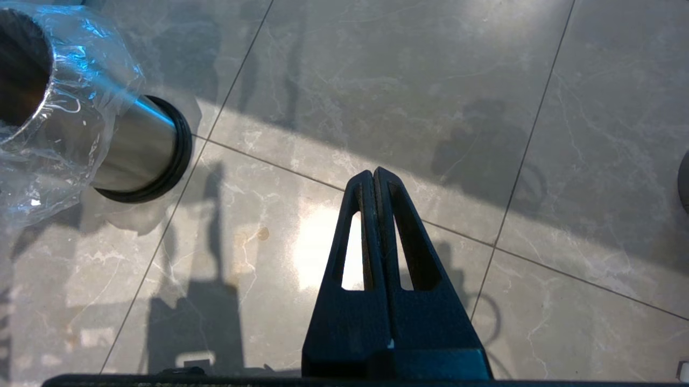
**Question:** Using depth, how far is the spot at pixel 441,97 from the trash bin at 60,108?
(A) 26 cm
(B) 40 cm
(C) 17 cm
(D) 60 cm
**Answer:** D

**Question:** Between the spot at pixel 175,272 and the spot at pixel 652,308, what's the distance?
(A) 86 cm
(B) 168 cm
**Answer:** A

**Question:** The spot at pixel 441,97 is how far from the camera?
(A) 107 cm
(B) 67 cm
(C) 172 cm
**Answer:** B

